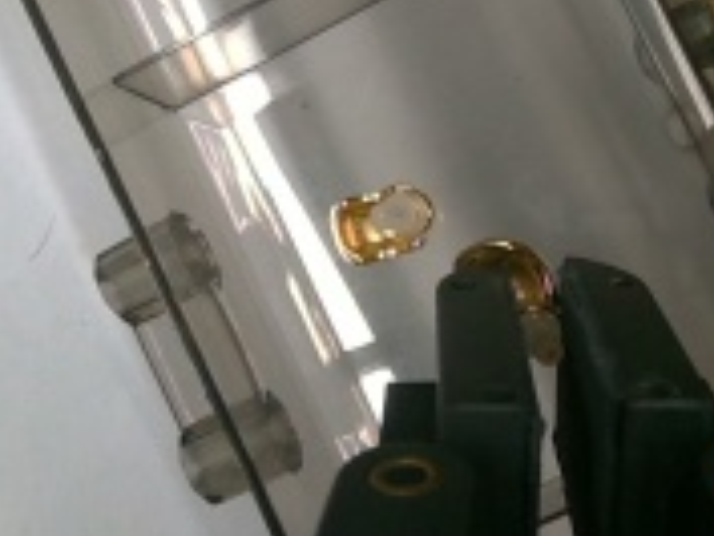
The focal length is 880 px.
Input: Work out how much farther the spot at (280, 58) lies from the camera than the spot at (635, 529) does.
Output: Approximately 8.6 centimeters
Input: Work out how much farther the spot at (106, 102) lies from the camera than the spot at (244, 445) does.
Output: Approximately 5.3 centimeters
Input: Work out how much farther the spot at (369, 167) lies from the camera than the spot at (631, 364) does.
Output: Approximately 8.0 centimeters
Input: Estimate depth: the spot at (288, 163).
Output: Approximately 15.8 centimeters
